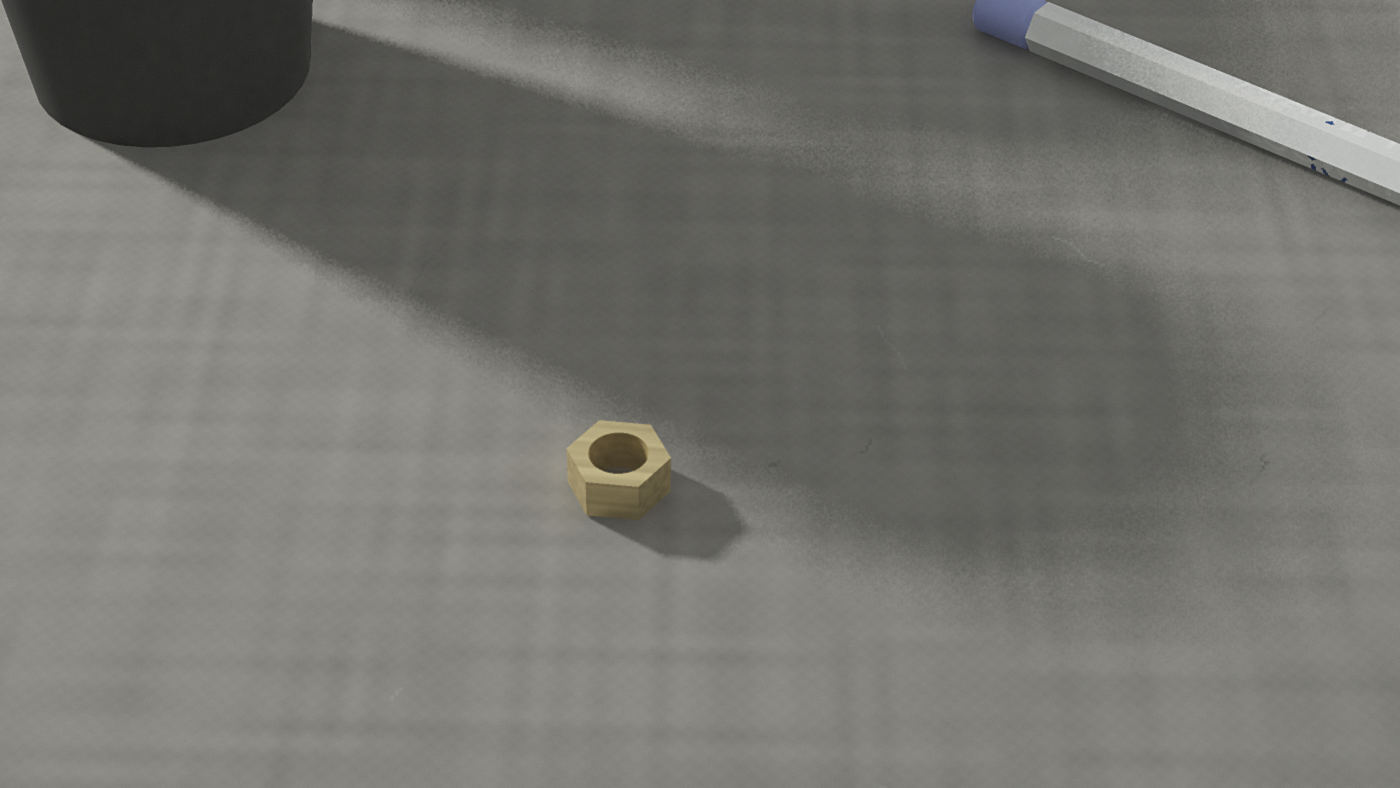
(1) Along the viewing direction, how far away is the nut at <614, 453>?
A) 0.343 m B) 0.152 m C) 0.516 m D) 0.228 m
Solution: A
(2) Estimate the camera's range to pixel <462, 659>.
A) 0.317 m B) 0.169 m
Solution: A
(3) Does the camera see pixel <145, 635> from a shorter distance than pixel <1160, 79>?
A) Yes B) No
Solution: A
(4) I want the one farther from the camera, pixel <1230, 679> or pixel <142, 16>.
A) pixel <142, 16> B) pixel <1230, 679>
Solution: A
(5) What distance separates the nut at <614, 453> from pixel <1328, 117>?
A) 0.072 m B) 0.139 m
Solution: B
(6) How far does the camera sit from pixel <1328, 117>?
A) 0.397 m B) 0.700 m
Solution: A
(7) Taking depth into account, what's the distance between pixel <653, 56> and pixel <1230, 679>?
A) 0.165 m B) 0.326 m
Solution: A
